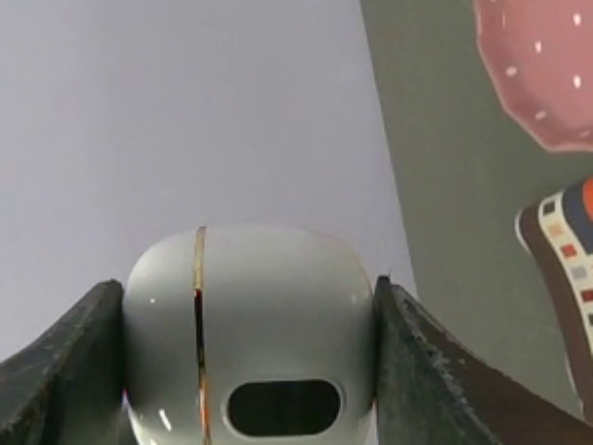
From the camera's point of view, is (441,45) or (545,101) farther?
(441,45)

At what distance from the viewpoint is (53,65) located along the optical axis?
0.769 metres

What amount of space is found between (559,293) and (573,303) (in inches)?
0.62

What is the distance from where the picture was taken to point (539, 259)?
498 mm

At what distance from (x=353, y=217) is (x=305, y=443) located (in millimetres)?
665

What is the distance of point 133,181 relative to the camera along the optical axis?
76.5 cm

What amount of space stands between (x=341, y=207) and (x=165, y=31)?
0.839 ft

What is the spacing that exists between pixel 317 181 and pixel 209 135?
119mm

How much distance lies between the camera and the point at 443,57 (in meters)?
0.619

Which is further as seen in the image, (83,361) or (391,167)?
(391,167)

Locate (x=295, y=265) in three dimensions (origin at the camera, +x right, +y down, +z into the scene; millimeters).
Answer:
(0, 7, 133)

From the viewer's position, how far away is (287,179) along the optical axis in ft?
2.606

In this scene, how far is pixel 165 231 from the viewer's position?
76.3cm

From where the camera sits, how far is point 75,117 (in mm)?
765

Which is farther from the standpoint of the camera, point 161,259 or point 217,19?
point 217,19

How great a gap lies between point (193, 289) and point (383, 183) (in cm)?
69.2

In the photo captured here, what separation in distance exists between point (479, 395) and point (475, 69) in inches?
19.89

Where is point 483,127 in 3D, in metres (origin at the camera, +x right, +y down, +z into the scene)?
(0.136, -0.069, 0.571)

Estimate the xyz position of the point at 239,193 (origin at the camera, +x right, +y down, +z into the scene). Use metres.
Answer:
(-0.057, -0.030, 0.783)

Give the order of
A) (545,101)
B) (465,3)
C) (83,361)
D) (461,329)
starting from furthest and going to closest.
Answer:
(461,329) → (465,3) → (545,101) → (83,361)

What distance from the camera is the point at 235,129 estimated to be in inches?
31.25

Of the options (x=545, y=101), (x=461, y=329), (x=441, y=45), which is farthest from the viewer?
(x=461, y=329)

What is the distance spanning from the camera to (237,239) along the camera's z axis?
0.451 ft
